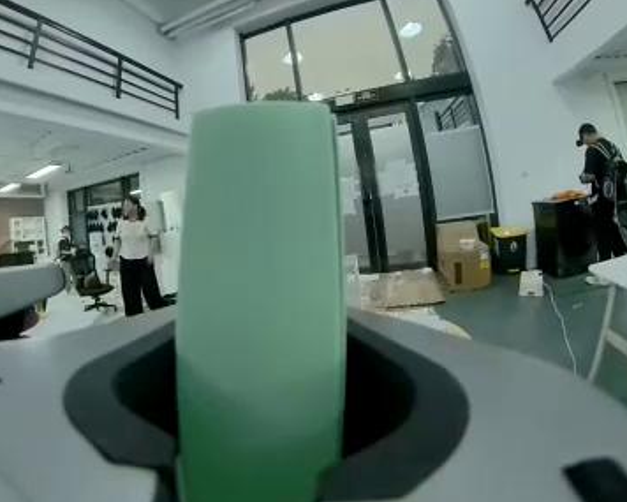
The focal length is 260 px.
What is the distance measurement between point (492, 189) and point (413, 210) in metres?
1.118

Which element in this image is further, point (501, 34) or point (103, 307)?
point (103, 307)

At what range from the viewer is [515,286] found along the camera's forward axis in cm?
254.6

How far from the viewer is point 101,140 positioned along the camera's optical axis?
256.2 centimetres

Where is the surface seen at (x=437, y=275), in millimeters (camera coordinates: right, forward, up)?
(1563, 3351, -354)

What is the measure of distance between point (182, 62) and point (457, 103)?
14.782ft

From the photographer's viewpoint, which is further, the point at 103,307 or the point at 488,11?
the point at 103,307

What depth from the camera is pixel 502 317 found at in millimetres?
2091

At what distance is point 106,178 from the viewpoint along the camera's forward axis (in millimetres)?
4437

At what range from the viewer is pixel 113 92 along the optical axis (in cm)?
236.7

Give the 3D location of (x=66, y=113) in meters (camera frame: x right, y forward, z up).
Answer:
(-2.537, 1.761, 1.259)

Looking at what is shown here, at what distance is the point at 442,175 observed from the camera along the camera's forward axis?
332.2 centimetres

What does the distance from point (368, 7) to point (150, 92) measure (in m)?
3.623

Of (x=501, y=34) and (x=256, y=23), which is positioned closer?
(x=501, y=34)

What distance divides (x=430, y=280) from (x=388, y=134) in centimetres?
195.1

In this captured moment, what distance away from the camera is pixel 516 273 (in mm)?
2838

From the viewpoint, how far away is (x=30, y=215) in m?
4.688

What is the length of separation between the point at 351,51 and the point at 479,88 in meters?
1.883

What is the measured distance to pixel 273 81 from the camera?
3.539 metres

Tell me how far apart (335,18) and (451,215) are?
342.9 cm

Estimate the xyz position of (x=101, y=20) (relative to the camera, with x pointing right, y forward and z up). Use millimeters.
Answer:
(-2833, 1956, 2934)
